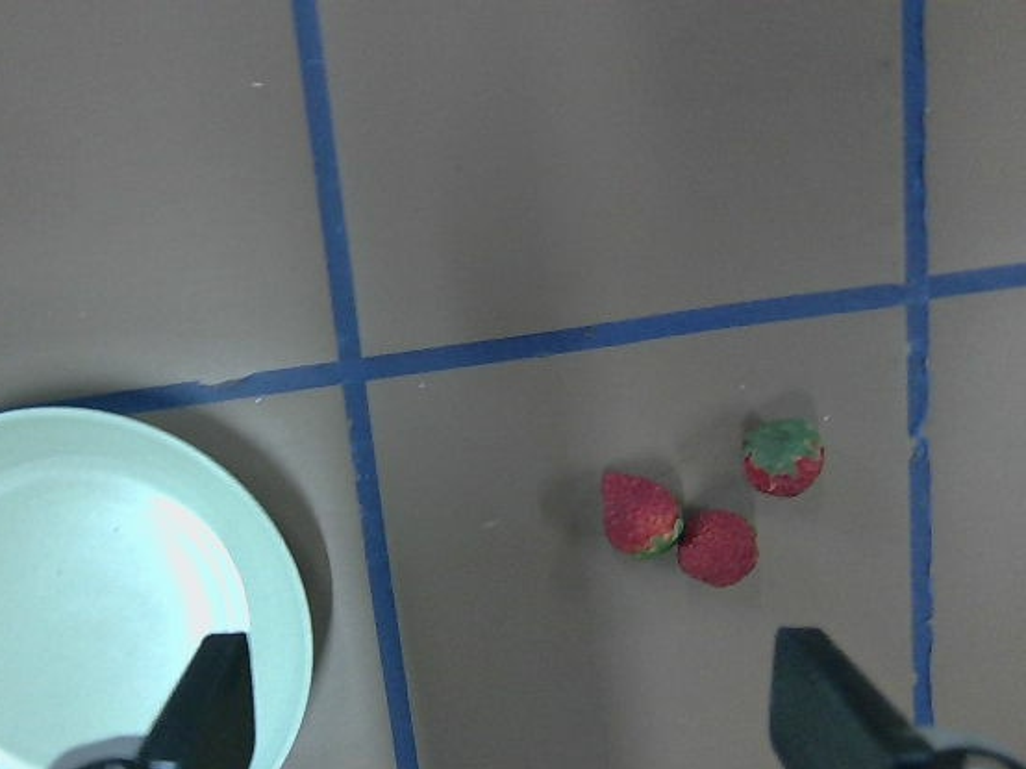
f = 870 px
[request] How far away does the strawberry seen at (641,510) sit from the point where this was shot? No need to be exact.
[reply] 34cm.
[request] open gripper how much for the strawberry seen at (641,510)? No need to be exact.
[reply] 3cm.
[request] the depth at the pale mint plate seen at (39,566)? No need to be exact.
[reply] 32cm.
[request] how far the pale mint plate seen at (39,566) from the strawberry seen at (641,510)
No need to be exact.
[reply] 23cm.
